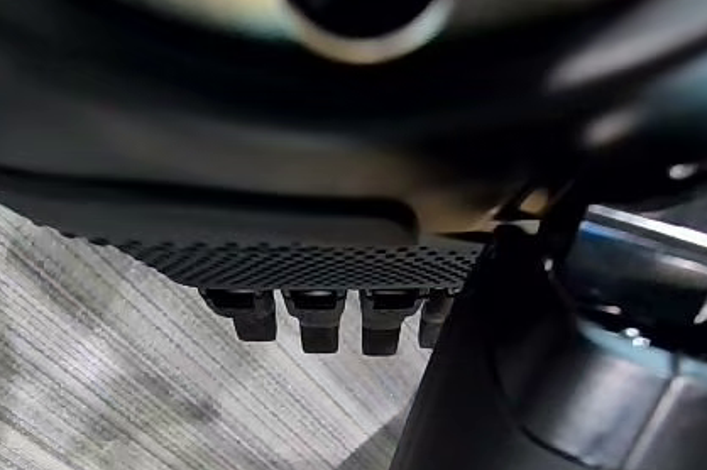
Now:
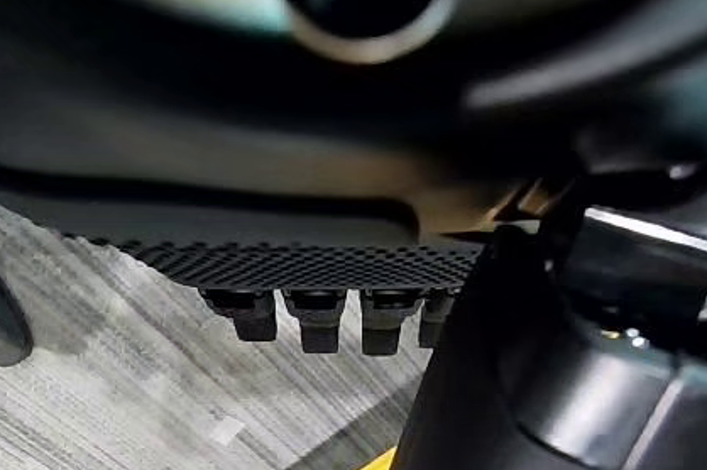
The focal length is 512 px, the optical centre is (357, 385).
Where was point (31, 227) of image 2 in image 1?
out of view
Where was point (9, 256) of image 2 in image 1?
out of view
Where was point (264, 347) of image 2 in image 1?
[172, 461]
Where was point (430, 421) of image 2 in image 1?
on the gripper
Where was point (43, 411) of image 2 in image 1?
out of view
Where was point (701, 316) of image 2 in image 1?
on the gripper
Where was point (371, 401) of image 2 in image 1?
out of view
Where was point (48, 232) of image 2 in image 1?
out of view
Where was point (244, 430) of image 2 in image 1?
out of view
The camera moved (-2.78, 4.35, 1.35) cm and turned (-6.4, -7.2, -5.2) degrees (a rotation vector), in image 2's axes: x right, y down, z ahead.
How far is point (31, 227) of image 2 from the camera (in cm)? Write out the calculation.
Same point in image 1: out of view, so can't triangulate
Depth ≈ 47.4 cm
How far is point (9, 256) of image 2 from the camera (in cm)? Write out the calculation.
Same point in image 1: out of view, so can't triangulate
Depth ≈ 48.4 cm
